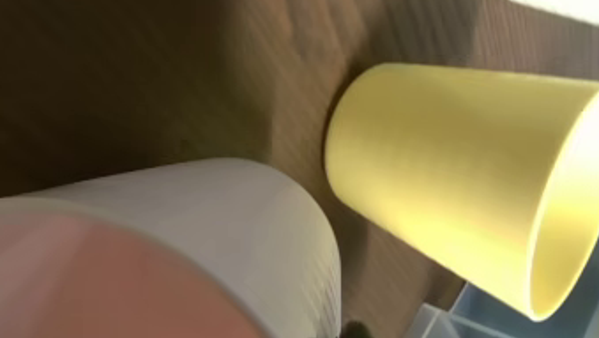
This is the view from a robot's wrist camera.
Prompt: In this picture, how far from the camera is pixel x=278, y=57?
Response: 0.181 meters

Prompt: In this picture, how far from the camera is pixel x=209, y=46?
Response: 0.159 meters

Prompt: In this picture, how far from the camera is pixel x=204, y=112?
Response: 0.165 meters

